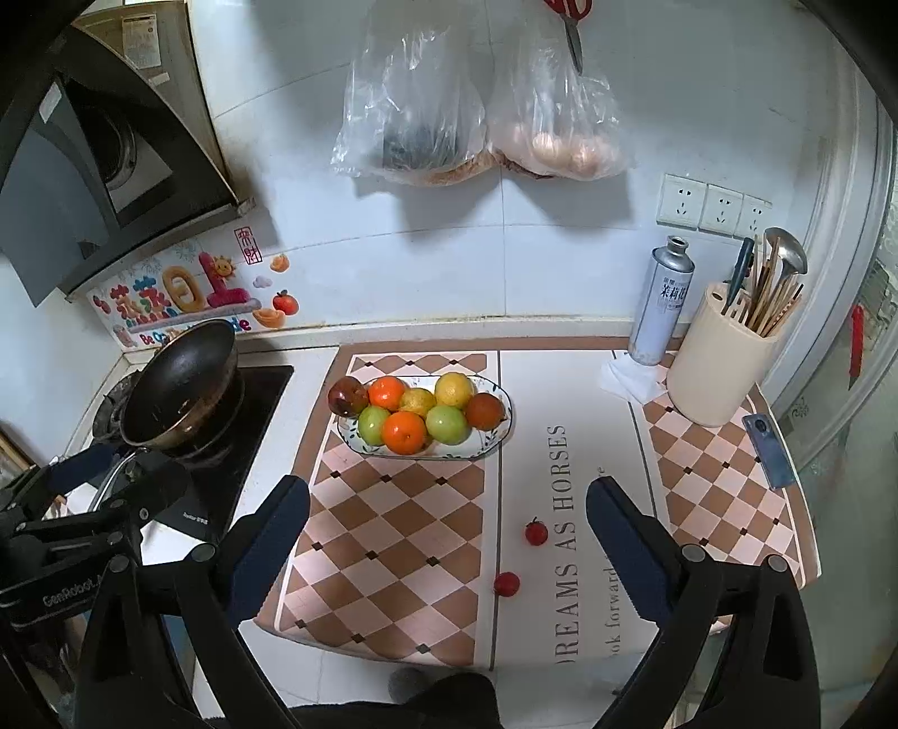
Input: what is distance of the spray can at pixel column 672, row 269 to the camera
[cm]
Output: 44.1cm
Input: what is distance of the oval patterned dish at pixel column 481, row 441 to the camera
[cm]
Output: 51.4cm
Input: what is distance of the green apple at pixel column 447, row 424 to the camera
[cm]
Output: 48.6cm
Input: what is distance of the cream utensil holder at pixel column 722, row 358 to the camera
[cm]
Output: 39.1cm
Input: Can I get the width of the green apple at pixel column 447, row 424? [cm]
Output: 5.5cm
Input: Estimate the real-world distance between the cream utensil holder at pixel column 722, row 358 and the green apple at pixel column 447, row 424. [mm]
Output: 425mm
